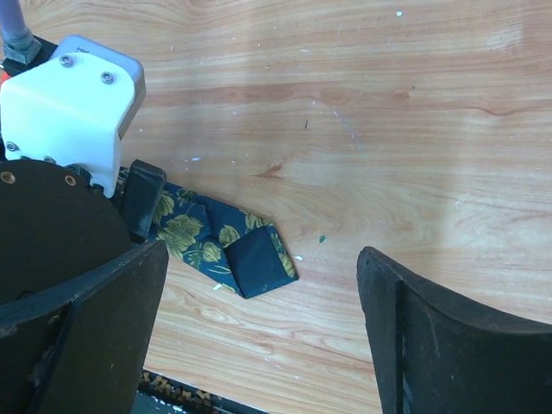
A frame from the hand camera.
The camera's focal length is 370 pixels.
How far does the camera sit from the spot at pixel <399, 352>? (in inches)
Measured from the camera, the spot at pixel <399, 352> is 3.8 in away.

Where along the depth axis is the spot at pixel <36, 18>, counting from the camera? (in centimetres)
The estimated depth of the spot at pixel <36, 18> from the camera is 40.4 cm.

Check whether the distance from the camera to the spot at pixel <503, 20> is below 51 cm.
Yes.

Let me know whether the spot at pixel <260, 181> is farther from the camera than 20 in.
No.

